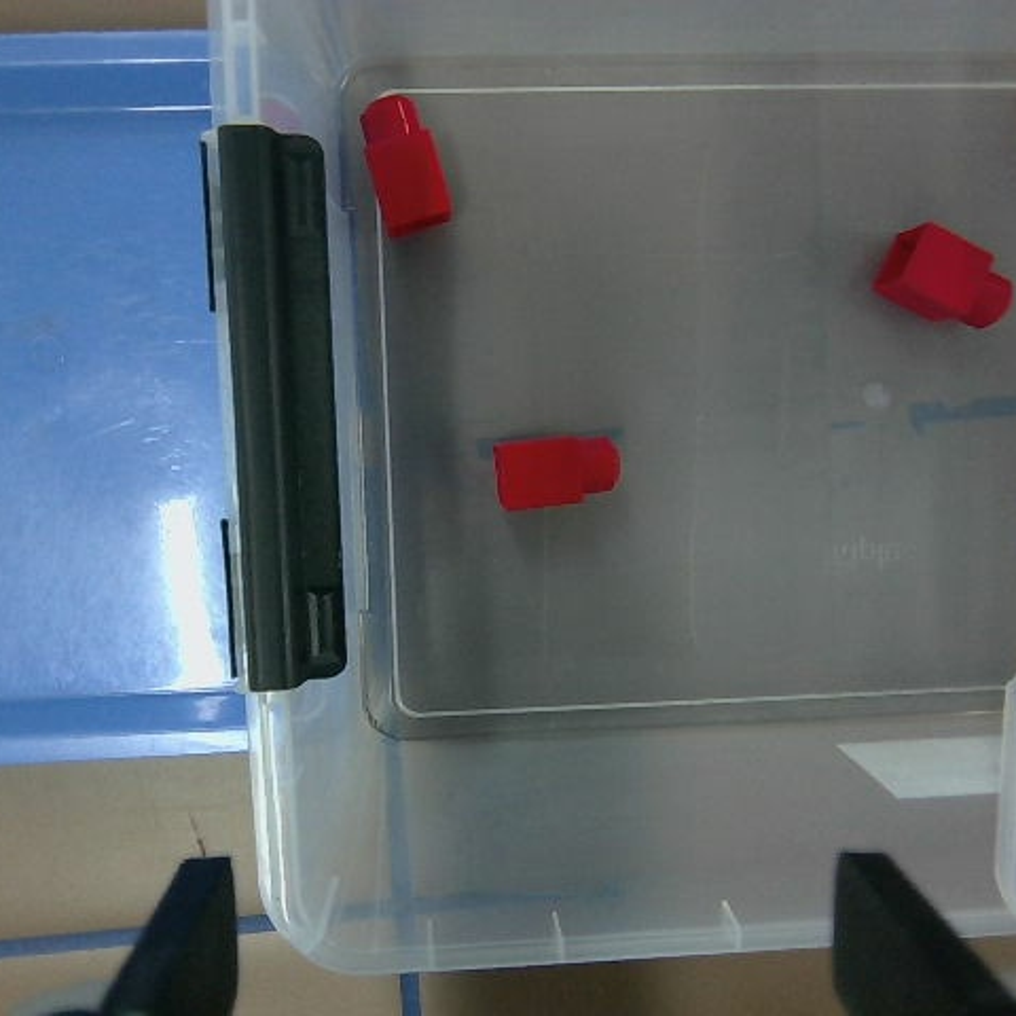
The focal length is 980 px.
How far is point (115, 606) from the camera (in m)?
0.489
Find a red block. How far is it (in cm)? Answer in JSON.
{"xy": [409, 185], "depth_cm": 44.0}
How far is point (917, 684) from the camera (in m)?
0.512
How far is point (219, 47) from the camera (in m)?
0.309
